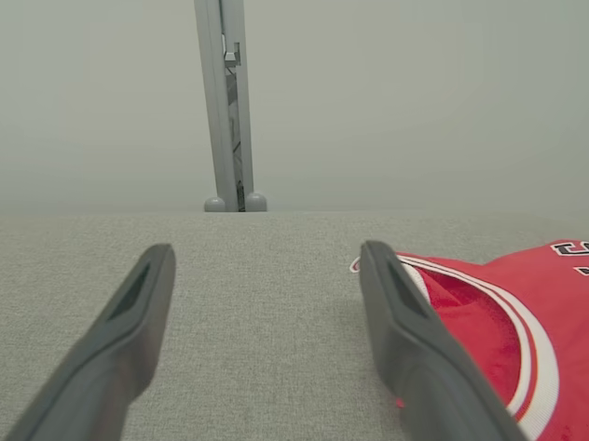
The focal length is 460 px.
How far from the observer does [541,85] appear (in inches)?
29.20

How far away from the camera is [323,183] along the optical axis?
82.3cm

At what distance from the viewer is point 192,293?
379 mm

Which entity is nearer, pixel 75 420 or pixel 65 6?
pixel 75 420

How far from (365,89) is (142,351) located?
2.349 feet

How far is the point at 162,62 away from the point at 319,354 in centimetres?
56.7

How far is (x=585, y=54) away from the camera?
0.72 meters

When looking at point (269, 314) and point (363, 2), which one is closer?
point (269, 314)

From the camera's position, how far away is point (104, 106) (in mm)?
740

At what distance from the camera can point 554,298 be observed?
28.4cm

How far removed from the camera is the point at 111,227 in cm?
48.8

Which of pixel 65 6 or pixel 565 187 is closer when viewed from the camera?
pixel 65 6

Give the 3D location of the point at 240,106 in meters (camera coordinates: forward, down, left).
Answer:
(0.756, -0.190, 0.089)

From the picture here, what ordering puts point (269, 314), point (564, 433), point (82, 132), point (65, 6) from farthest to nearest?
1. point (82, 132)
2. point (65, 6)
3. point (269, 314)
4. point (564, 433)

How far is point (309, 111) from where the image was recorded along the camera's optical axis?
0.76 m

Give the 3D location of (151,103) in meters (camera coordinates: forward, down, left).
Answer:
(0.742, -0.194, 0.236)

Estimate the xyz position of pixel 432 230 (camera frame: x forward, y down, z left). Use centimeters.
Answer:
(48.0, 1.0, -14.0)

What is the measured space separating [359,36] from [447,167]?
271 millimetres

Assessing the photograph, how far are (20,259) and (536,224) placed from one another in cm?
52.4

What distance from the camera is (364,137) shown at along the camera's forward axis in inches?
30.74

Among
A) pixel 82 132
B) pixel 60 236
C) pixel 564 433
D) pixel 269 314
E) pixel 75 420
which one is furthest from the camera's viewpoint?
pixel 82 132

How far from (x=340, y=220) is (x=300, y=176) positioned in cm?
32.9

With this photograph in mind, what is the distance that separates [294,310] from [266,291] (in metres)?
0.03
